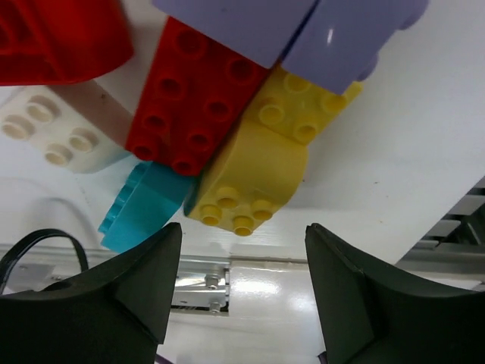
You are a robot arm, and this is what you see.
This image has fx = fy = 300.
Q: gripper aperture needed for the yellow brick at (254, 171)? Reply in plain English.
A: About 3.3 centimeters.
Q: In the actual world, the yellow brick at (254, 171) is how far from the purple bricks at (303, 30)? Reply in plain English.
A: It's about 5.2 centimeters.
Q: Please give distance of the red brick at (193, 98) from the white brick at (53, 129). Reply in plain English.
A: Roughly 5.8 centimeters in a straight line.
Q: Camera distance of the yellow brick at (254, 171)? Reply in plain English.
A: 10.9 centimeters, roughly.
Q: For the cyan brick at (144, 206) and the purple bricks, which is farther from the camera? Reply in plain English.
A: The cyan brick is more distant.
